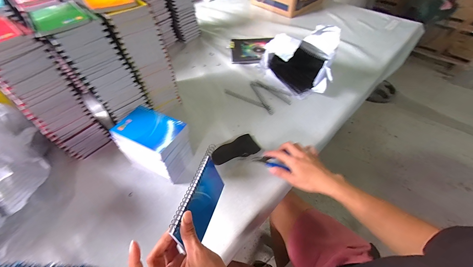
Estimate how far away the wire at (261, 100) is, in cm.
61.2
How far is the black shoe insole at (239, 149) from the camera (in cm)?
49.5
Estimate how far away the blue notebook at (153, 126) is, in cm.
38.8
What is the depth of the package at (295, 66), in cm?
59.4
